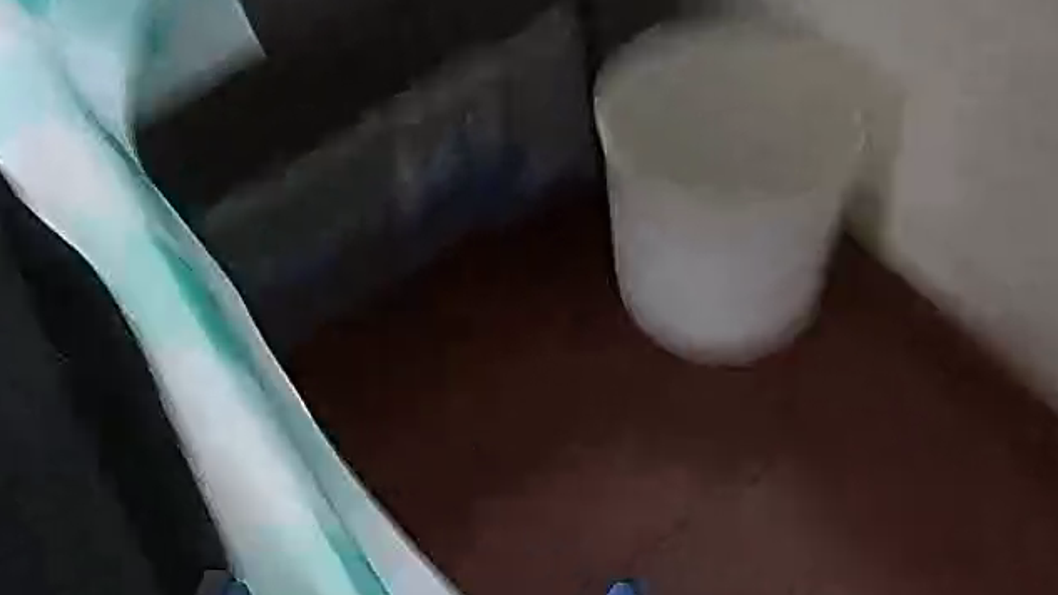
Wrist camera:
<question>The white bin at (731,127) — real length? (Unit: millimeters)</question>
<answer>I'd guess 310 millimeters.</answer>
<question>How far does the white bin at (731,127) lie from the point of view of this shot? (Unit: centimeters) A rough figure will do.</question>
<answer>89 centimeters from the camera.</answer>
